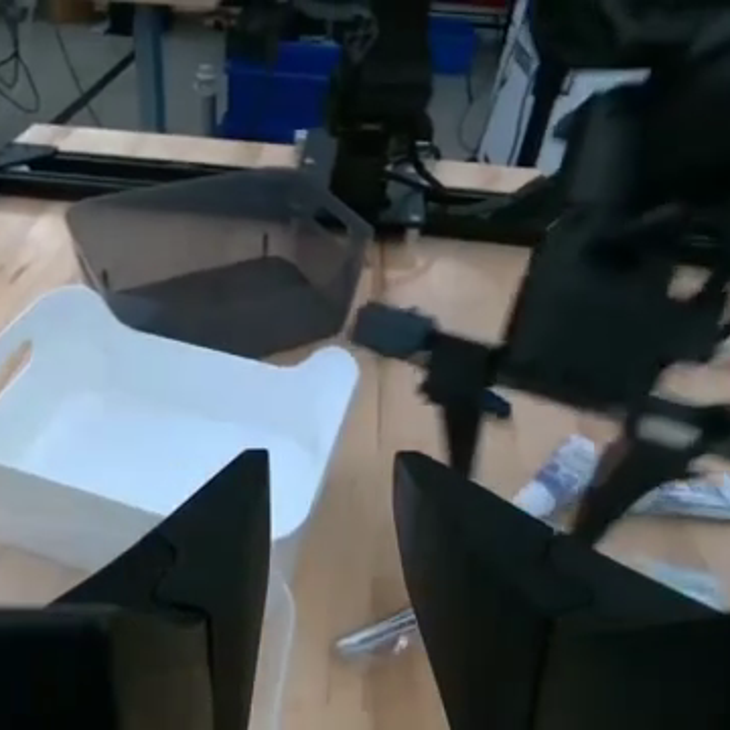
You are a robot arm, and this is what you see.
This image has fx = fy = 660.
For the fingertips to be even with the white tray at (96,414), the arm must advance 0.286 meters.
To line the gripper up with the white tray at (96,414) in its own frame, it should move 0.125 meters to the left and 0.113 meters down.
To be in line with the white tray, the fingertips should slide 0.125 meters to the left.
